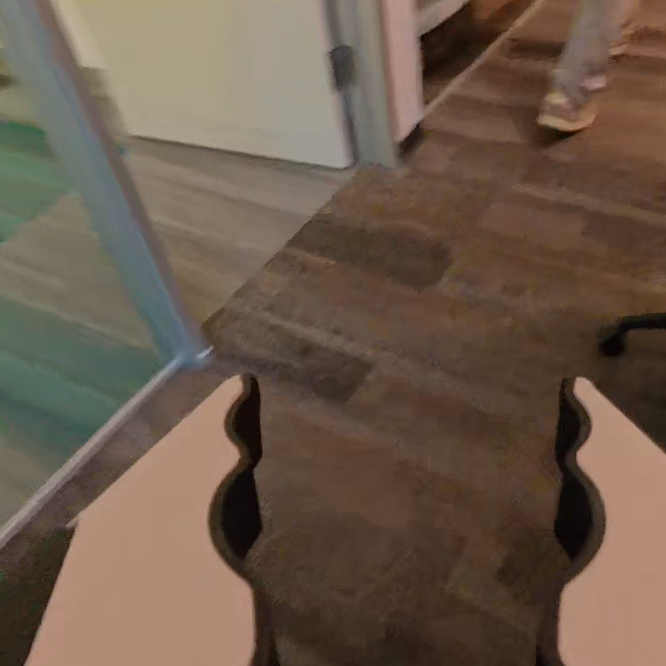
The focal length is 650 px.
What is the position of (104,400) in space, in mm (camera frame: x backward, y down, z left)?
(-1682, 190, 550)

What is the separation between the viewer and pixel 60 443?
1.602 metres

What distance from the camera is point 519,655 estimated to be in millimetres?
1030

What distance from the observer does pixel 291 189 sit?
89.19 inches

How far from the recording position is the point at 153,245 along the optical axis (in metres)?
1.504

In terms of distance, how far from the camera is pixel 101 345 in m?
1.841

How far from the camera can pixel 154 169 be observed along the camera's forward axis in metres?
2.490

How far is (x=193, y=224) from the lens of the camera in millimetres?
2201

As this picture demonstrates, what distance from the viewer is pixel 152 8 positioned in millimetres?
2258

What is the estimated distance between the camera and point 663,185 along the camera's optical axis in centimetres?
195.7
